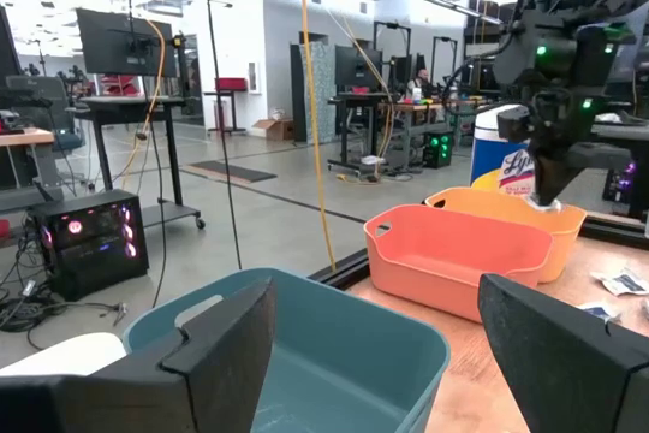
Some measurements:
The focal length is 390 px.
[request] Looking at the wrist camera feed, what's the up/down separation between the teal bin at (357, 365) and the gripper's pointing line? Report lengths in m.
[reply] down 0.166
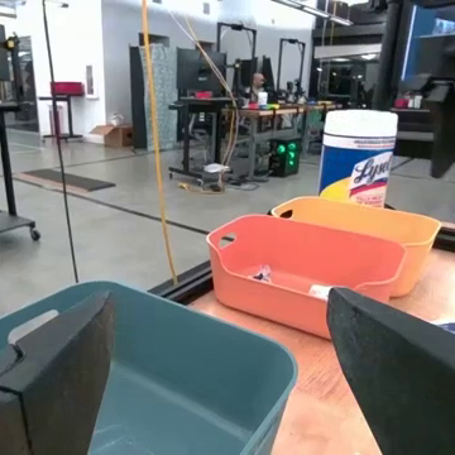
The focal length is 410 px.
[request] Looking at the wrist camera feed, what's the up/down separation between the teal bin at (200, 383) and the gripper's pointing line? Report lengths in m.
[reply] down 0.163
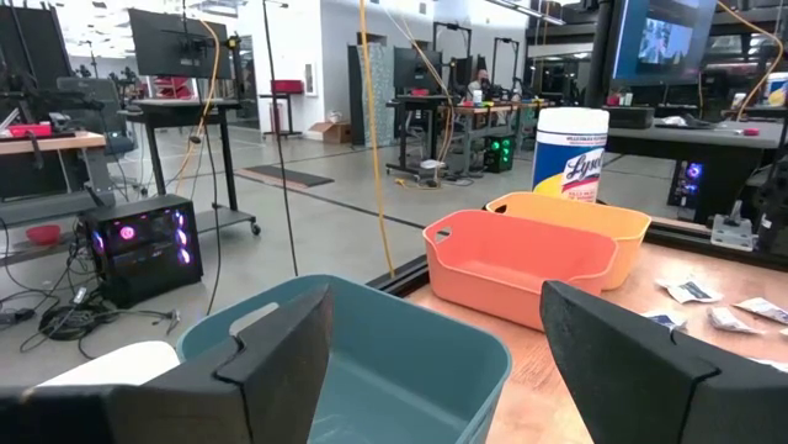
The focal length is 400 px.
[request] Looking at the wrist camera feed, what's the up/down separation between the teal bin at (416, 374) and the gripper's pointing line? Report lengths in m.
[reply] down 0.166
